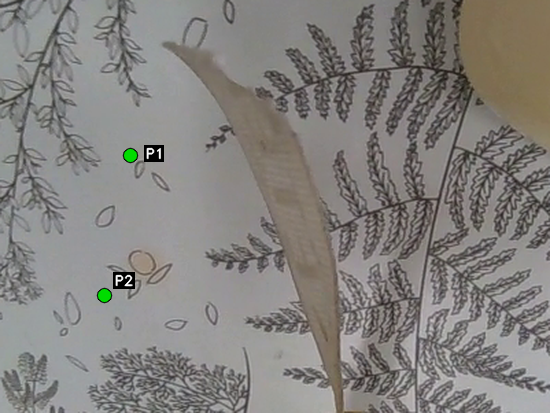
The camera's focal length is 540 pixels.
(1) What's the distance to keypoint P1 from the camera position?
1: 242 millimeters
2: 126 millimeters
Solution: 2
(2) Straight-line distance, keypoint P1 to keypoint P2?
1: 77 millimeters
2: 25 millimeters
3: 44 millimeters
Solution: 3
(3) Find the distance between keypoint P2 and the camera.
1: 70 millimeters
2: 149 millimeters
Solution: 2
